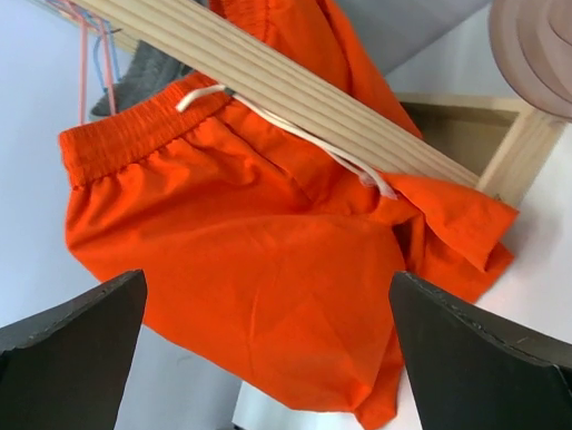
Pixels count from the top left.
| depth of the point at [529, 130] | 0.444 metres |
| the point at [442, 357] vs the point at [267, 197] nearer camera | the point at [442, 357] |
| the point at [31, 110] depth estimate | 0.799 metres |
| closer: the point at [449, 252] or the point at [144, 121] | the point at [144, 121] |
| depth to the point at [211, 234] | 0.386 metres |
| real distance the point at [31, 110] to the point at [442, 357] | 0.895 metres |
